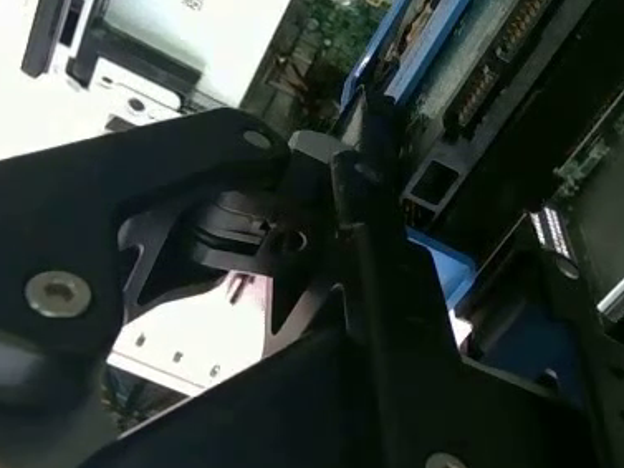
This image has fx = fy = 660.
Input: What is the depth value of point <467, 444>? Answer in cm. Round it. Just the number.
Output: 7
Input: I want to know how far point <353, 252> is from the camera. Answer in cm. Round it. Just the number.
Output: 9
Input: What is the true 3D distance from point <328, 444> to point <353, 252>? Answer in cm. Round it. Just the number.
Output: 3
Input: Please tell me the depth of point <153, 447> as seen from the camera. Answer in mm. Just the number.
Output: 64
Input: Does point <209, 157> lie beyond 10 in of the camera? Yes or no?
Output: no
